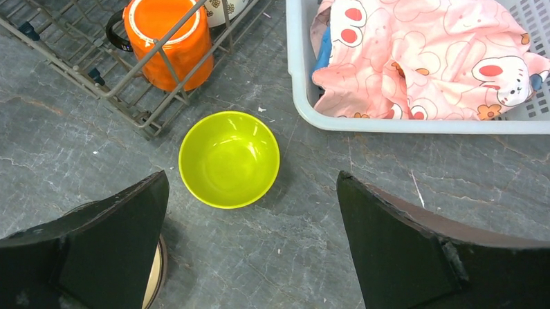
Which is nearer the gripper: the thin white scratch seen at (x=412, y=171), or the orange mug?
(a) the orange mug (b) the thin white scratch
a
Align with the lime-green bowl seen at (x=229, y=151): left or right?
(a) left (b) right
a
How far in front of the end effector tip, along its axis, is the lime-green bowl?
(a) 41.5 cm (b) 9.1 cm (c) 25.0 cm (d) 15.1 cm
d
